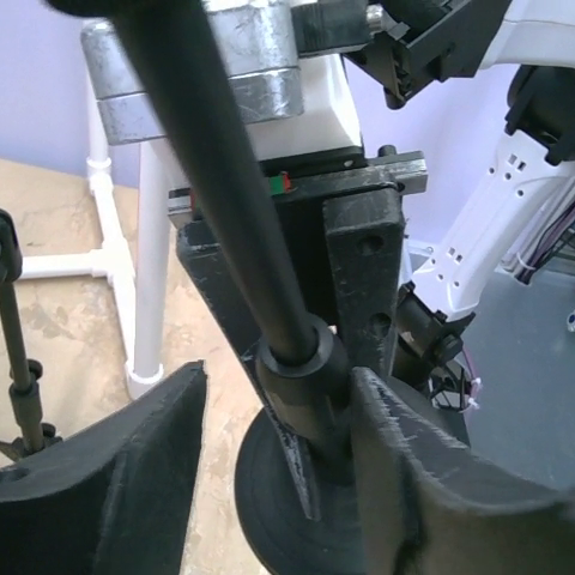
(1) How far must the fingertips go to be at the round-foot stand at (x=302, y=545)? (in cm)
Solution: 10.7
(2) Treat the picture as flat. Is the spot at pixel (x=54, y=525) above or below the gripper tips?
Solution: below
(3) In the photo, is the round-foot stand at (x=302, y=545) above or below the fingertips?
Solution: below
